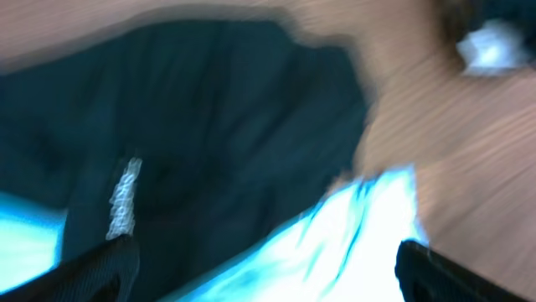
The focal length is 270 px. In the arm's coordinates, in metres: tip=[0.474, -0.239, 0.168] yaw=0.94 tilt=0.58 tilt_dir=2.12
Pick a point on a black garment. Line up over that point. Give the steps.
Black garment: pixel (199, 96)
Spot straight below the gripper: (227, 201)
Error right in the picture ≈ -0.027 m
Error up in the picture ≈ 0.096 m
Picture right, in the arm's axes = (cos(yaw), sin(yaw)) = (cos(0.94), sin(0.94)) = (0.590, 0.808)
Picture up, in the arm's axes = (-sin(yaw), cos(yaw)) = (-0.808, 0.590)
Move = error right × picture right + error up × picture up = -0.027 × (0.590, 0.808) + 0.096 × (-0.808, 0.590) = (-0.093, 0.035) m
New position = tip + move = (0.474, -0.239) + (-0.093, 0.035) = (0.381, -0.204) m
Distance to move = √((-0.093)² + 0.035²) = 0.099 m
Lined up to begin with (within 0.02 m)? 0.099 ≥ 0.02, so no
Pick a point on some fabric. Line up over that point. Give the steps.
Fabric: pixel (324, 260)
Spot straight below the gripper: (227, 201)
Error right in the picture ≈ 0.104 m
Error up in the picture ≈ -0.066 m
Picture right, in the arm's axes = (cos(yaw), sin(yaw)) = (cos(0.94), sin(0.94)) = (0.590, 0.808)
Picture up, in the arm's axes = (-sin(yaw), cos(yaw)) = (-0.808, 0.590)
Move = error right × picture right + error up × picture up = 0.104 × (0.590, 0.808) + (-0.066) × (-0.808, 0.590) = (0.115, 0.045) m
New position = tip + move = (0.474, -0.239) + (0.115, 0.045) = (0.589, -0.194) m
Distance to move = √(0.115² + 0.045²) = 0.123 m
Lined up to begin with (within 0.02 m)? 0.123 ≥ 0.02, so no
